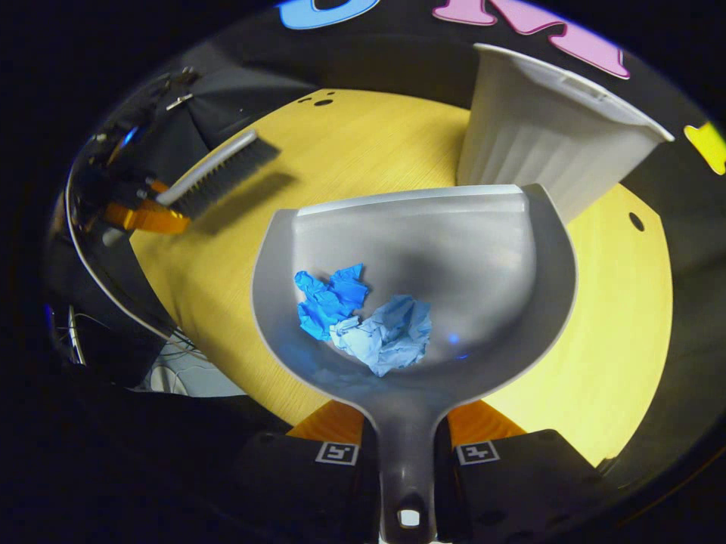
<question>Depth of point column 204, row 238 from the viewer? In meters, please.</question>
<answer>0.276 m</answer>
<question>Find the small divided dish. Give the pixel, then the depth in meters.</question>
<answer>no small divided dish in this image</answer>
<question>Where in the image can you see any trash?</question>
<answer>column 362, row 317</answer>
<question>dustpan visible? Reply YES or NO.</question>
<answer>YES</answer>
